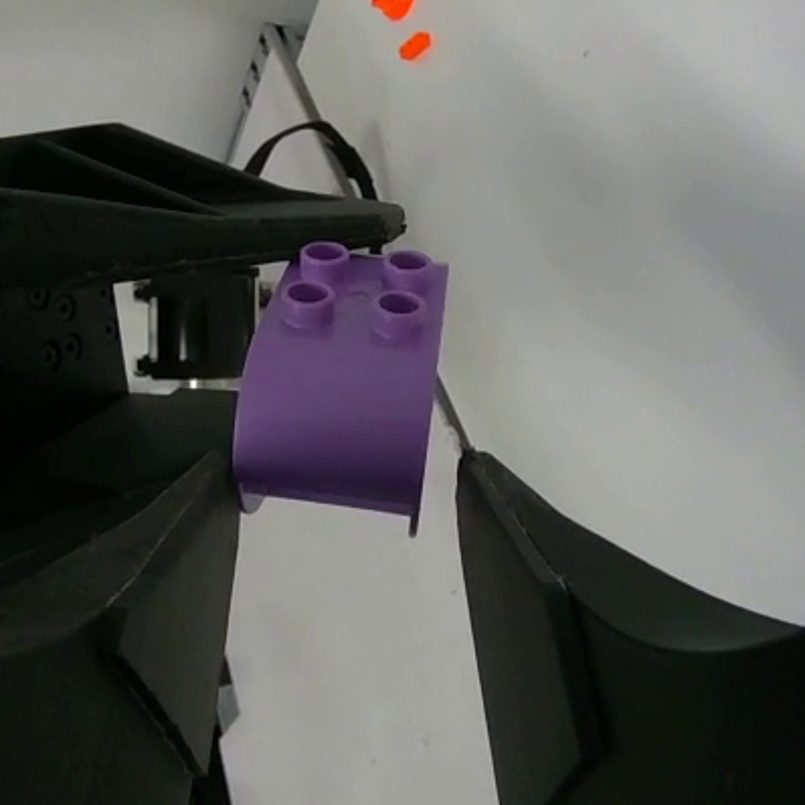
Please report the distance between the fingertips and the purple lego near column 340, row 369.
The Euclidean distance from the gripper fingertips to the purple lego near column 340, row 369 is 2.6 centimeters.

